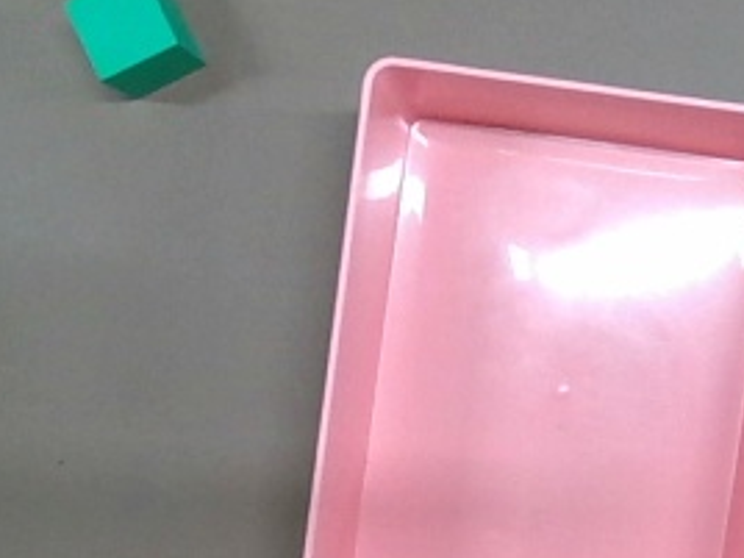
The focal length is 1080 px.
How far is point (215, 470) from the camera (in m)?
0.651
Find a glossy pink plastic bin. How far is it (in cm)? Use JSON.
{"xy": [587, 265], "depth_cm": 63.1}
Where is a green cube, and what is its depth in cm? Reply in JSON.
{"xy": [131, 29], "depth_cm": 58.5}
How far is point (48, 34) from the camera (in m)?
0.635
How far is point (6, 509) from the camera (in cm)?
65.7
